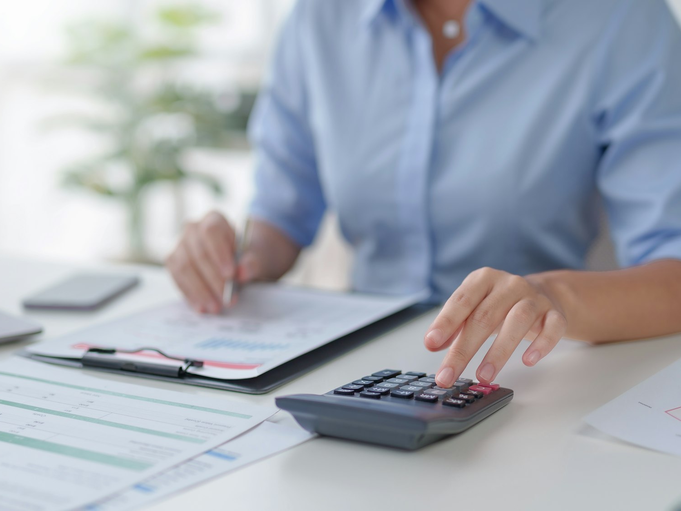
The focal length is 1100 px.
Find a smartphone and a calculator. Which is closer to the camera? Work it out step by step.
Smartphone: pixel (81, 292), depth ≈ 111.5 cm
Calculator: pixel (396, 407), depth ≈ 71.4 cm
Depths: 71.4 < 111.5
Closer to the camera: calculator
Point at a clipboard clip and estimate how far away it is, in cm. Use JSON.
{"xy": [137, 364], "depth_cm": 86.5}
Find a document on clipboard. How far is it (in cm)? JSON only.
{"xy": [228, 333], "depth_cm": 96.0}
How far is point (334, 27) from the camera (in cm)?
131.5
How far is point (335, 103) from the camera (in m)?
1.287
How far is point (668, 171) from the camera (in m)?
1.091
